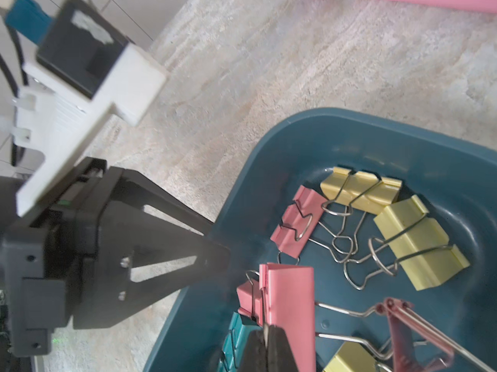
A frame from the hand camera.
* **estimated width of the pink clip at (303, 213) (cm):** 2.6
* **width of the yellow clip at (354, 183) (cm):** 2.6
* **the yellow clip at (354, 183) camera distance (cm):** 18.7
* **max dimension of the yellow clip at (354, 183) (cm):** 5.1
